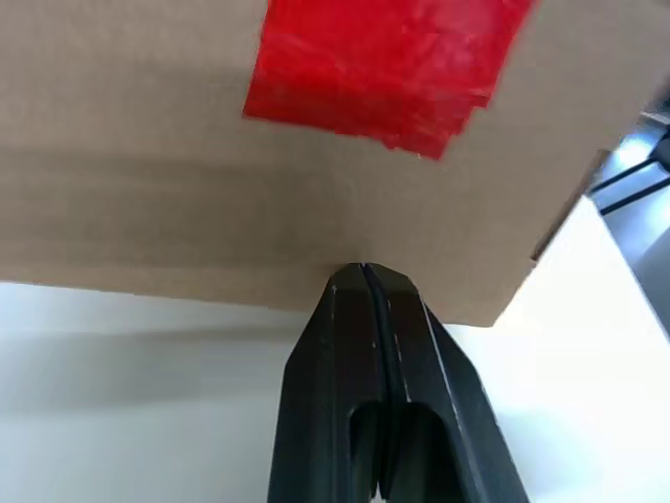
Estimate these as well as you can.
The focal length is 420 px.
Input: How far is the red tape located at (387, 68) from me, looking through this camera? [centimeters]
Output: 6.8 cm
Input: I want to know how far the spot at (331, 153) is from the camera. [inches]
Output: 3.0 in
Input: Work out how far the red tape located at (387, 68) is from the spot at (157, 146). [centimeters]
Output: 4.2 cm
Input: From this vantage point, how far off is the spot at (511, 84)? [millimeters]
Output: 72 mm
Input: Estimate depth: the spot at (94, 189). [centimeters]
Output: 7.6 cm
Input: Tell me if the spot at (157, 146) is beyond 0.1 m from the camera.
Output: no
